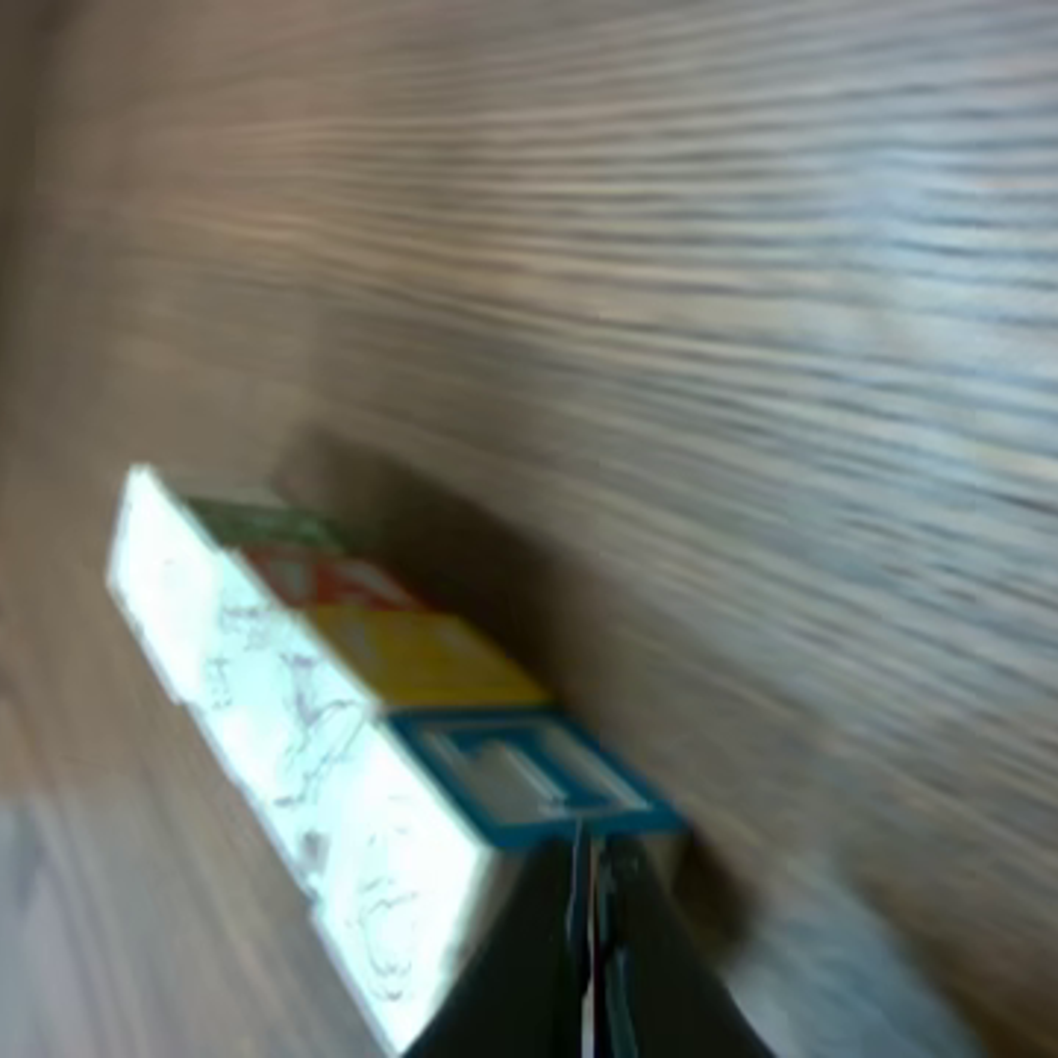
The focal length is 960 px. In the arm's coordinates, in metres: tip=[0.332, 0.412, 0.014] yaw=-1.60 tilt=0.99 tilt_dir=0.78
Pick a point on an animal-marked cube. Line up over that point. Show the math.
Animal-marked cube: pixel (471, 783)
Where the gripper would land: (742, 854)
Offset right in the picture ~ -0.020 m
Offset up in the picture ~ 0.008 m
Picture right, in the arm's axes = (cos(yaw), sin(yaw)) = (cos(-1.60), sin(-1.60)) = (-0.029, -1.000)
Picture up, in the arm's axes = (-sin(yaw), cos(yaw)) = (1.000, -0.029)
Move = offset right * picture right + offset up * picture up = -0.020 * (-0.029, -1.000) + 0.008 * (1.000, -0.029) = (0.009, 0.020) m
New position = tip + move = (0.332, 0.412) + (0.009, 0.020) = (0.341, 0.432) m
Distance to move = sqrt(0.009**2 + 0.020**2) = 0.022 m
Lined up to begin with (within 0.02 m)? 0.022 >= 0.02, so no
